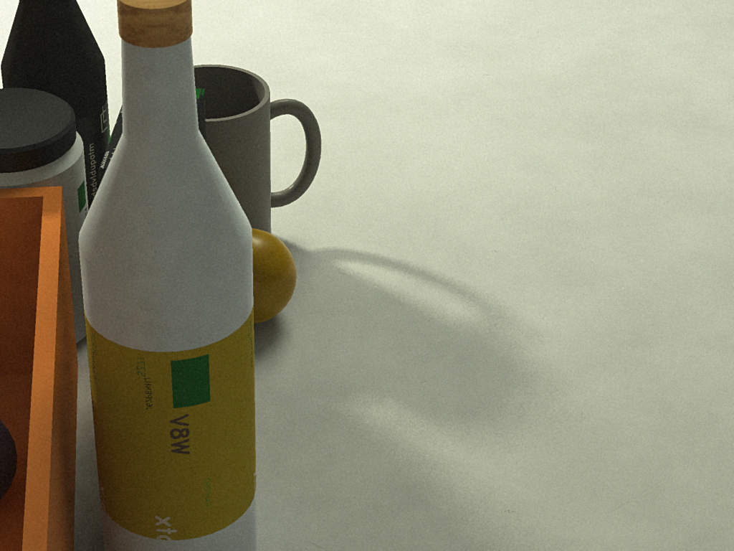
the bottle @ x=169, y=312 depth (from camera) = 711mm
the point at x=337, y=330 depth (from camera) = 995mm
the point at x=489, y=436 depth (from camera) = 916mm
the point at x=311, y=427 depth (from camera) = 919mm
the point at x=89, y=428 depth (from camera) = 913mm
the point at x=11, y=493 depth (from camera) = 863mm
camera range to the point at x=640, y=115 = 1229mm
